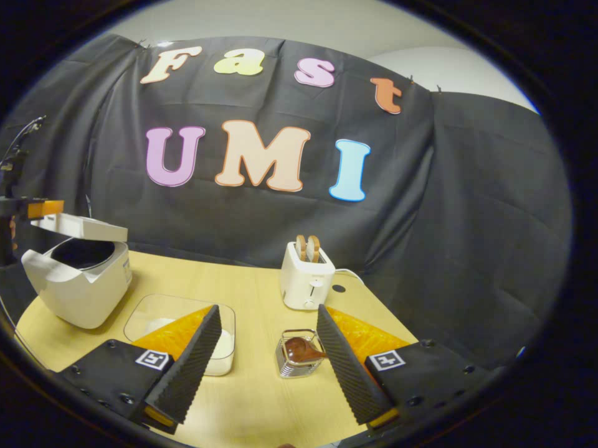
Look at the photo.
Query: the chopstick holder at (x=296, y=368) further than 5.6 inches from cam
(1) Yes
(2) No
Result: 1
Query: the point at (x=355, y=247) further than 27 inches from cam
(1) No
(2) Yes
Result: 2
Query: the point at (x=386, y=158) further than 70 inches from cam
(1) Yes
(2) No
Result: 2
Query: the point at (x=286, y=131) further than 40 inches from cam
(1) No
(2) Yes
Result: 1
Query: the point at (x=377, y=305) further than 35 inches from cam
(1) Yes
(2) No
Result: 2
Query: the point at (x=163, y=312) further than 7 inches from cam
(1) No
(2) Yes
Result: 2
